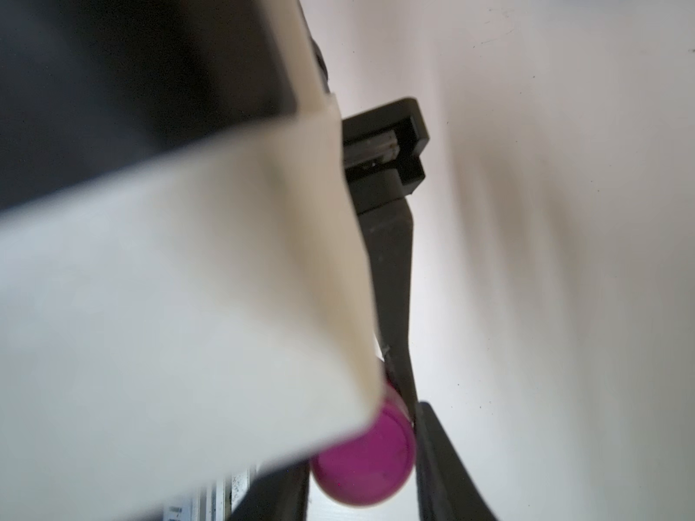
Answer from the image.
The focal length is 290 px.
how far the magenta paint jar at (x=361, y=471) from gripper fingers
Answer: 0.013 metres.
